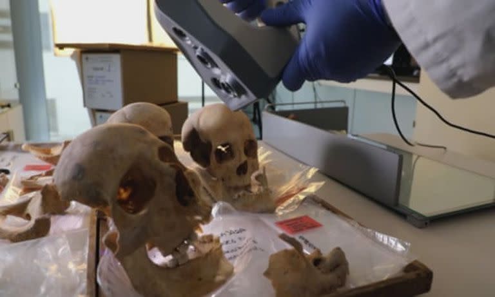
est. length of the human skull @ (142, 206): 21.0 centimetres.
the human skull @ (142, 206) width across: 11.5 centimetres.
the human skull @ (142, 206) distance to camera: 66.6 centimetres.
